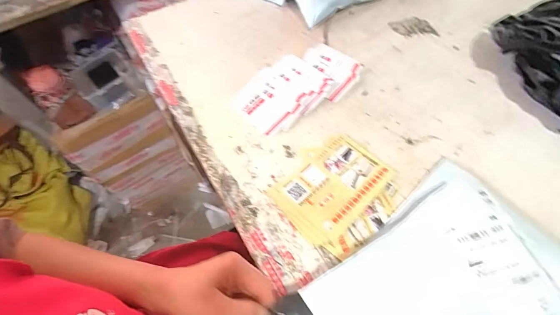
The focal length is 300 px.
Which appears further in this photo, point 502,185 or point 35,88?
point 35,88

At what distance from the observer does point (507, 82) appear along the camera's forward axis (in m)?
0.50

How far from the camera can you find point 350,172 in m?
0.44

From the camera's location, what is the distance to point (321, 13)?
603mm

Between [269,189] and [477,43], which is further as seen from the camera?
[477,43]

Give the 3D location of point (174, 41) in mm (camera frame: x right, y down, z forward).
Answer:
(-205, -226, 586)

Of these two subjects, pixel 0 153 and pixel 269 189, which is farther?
pixel 0 153

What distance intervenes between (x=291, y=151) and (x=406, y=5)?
407 mm

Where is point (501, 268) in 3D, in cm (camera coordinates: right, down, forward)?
(22.7, 11.5, 31.0)

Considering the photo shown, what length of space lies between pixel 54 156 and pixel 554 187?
50.86 inches

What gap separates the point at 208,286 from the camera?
0.30m

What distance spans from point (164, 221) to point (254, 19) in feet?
2.98

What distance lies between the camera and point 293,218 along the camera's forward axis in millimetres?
406

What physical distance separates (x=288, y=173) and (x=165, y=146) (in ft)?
2.27

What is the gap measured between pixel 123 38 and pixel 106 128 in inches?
10.31

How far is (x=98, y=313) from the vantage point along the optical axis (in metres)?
0.24

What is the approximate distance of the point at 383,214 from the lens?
40.3 centimetres

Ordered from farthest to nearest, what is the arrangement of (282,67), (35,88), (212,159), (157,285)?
(35,88) → (282,67) → (212,159) → (157,285)

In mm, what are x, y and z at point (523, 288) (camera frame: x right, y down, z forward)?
(243, 131, 301)

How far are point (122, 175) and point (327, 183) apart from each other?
83.1 cm

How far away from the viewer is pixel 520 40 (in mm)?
452

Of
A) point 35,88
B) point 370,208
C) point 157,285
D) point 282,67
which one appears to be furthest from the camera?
point 35,88

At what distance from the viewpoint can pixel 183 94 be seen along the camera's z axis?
52.6cm
